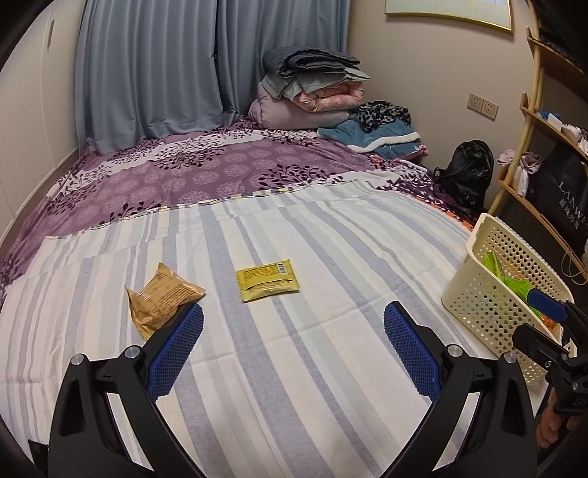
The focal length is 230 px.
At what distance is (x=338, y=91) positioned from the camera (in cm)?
111.9

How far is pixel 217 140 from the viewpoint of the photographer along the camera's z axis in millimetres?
1046

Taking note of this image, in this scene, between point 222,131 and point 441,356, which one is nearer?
point 441,356

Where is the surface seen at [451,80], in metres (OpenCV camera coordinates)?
(0.851, -0.851, 0.737)

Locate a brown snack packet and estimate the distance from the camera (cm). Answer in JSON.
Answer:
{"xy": [161, 294], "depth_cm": 23.7}

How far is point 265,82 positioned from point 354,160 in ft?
2.69

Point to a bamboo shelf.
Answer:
(525,136)

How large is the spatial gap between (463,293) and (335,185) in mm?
571

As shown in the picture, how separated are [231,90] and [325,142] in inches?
26.48

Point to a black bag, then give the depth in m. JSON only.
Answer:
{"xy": [466, 172], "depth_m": 0.708}

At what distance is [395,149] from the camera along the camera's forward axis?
1.06m

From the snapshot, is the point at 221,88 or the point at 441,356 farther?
the point at 221,88

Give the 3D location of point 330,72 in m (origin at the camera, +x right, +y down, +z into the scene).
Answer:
(0.216, -0.927, 0.982)

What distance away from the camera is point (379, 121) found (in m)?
1.07

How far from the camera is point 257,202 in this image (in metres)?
0.61

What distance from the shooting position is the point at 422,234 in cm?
41.4

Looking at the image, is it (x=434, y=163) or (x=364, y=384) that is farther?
(x=434, y=163)

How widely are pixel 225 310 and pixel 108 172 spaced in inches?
37.67

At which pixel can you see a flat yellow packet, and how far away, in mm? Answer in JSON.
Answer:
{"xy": [268, 280], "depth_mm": 295}

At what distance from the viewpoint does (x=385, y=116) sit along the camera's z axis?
1067mm

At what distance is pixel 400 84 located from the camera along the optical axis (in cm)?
104.9
